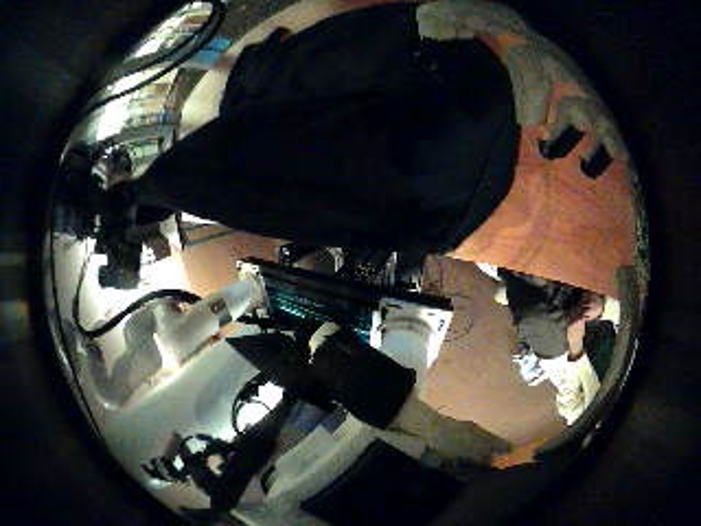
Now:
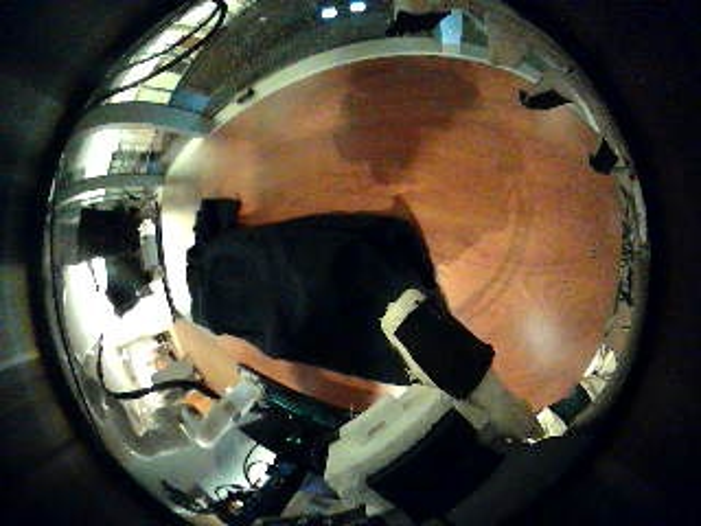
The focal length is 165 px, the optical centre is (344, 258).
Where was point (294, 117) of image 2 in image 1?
out of view
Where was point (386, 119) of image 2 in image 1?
out of view
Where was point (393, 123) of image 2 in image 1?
out of view
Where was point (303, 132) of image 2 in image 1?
out of view
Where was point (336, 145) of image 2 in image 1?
out of view
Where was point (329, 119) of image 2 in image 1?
out of view
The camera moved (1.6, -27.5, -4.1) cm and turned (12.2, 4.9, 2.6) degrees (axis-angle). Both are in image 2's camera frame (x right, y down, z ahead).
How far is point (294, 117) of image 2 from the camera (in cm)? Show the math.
Same point in image 1: out of view, so can't triangulate
Depth by eye ≈ 19.5 cm
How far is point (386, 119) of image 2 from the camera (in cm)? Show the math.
Same point in image 1: out of view, so can't triangulate
Depth by eye ≈ 15.7 cm
